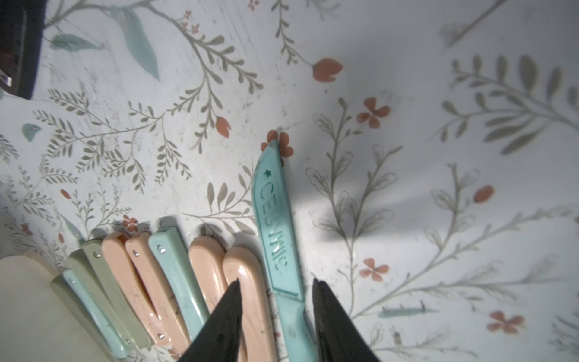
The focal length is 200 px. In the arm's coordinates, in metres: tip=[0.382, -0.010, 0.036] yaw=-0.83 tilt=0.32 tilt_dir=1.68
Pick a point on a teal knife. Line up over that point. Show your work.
Teal knife: pixel (275, 226)
Spot straight below the gripper: (291, 262)
Error right in the picture ~ -0.009 m
Error up in the picture ~ 0.021 m
Picture right, in the arm's axes = (cos(yaw), sin(yaw)) = (cos(-0.83), sin(-0.83)) = (0.675, -0.738)
Picture up, in the arm's axes = (-sin(yaw), cos(yaw)) = (0.738, 0.675)
Move = error right * picture right + error up * picture up = -0.009 * (0.675, -0.738) + 0.021 * (0.738, 0.675) = (0.009, 0.021) m
Target = tip + move = (0.382, -0.010) + (0.009, 0.021) = (0.391, 0.011) m
Distance to move = sqrt(0.009**2 + 0.021**2) = 0.023 m
Lined up before moving (within 0.02 m)? 0.023 >= 0.02, so no
